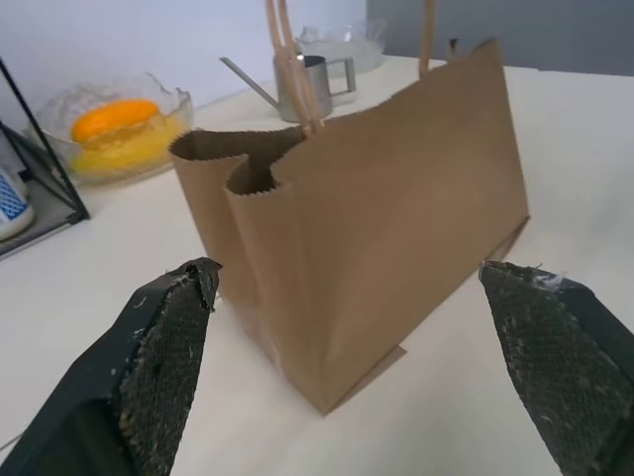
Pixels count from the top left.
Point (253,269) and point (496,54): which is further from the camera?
Point (496,54) is deeper.
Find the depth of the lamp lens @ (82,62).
I don't see the lamp lens anywhere in the frame.
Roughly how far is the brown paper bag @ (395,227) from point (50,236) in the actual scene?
They're about 35.0cm apart.
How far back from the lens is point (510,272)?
Somewhere near 8.6cm.
